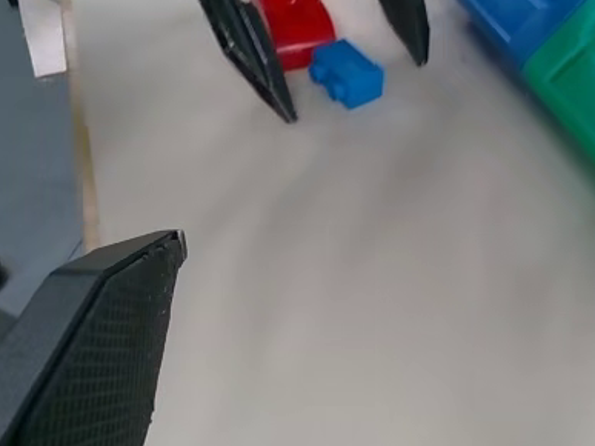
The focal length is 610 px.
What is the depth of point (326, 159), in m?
0.26
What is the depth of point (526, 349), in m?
0.20
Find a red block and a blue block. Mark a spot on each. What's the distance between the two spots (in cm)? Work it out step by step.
Red block: at (299, 22), depth ≈ 29.7 cm
Blue block: at (352, 80), depth ≈ 27.2 cm
Gap across the image ≈ 4.3 cm
Depth gap = 29.7 − 27.2 = 2.5 cm
Total distance = √(gap across the image² + depth gap²) = √(4.3² + 2.5²) = 5.0 cm
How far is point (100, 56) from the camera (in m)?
0.30
